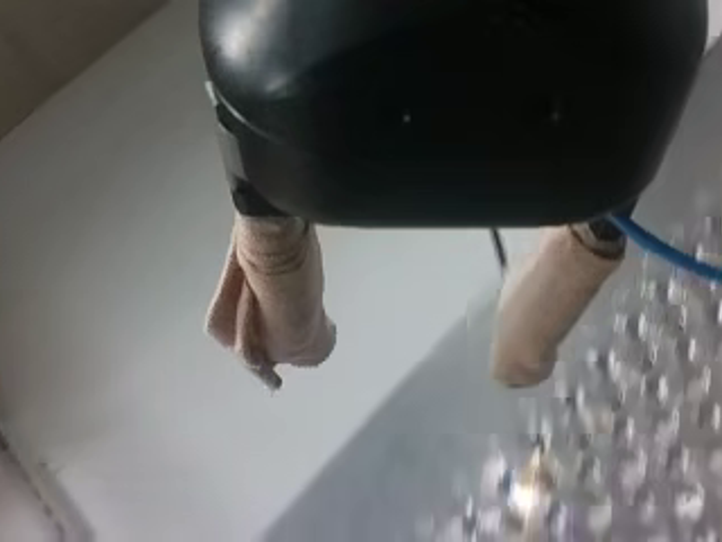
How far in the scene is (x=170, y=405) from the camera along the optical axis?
1.22 meters

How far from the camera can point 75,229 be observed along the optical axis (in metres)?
1.62

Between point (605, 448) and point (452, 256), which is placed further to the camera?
point (452, 256)

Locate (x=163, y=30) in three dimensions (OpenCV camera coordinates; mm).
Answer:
(-589, -717, 2091)

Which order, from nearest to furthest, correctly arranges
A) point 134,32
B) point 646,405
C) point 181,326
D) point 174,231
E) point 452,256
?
1. point 646,405
2. point 452,256
3. point 181,326
4. point 174,231
5. point 134,32

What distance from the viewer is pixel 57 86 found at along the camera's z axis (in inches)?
80.87

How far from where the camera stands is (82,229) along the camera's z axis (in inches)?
63.59

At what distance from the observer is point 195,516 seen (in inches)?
42.68

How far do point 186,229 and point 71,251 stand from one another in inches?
11.49

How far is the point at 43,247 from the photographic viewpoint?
5.305 feet

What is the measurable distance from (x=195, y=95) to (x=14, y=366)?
0.82m

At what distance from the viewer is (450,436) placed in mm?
257

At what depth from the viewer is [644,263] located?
27.5cm

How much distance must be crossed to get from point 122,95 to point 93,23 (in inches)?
11.38

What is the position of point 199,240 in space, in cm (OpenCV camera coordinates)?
(-34.1, -6.4, 146.1)

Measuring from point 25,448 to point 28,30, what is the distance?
48.54 inches

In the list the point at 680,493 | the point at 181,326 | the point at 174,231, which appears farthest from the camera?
the point at 174,231

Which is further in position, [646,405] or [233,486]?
[233,486]

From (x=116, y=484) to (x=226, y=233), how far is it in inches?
21.28

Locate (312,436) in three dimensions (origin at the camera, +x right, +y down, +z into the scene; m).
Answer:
(-0.078, 0.266, 1.094)

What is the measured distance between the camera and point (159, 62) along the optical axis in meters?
1.99

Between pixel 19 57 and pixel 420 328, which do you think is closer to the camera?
pixel 420 328

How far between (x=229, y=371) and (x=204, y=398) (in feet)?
0.21
